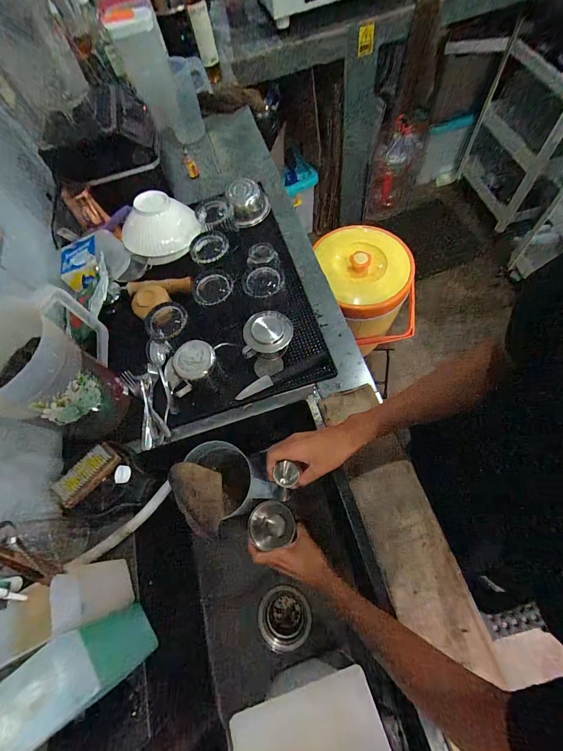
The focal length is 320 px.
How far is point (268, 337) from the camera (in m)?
0.575
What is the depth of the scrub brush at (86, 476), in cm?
53.6
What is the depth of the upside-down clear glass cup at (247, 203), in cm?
77.6
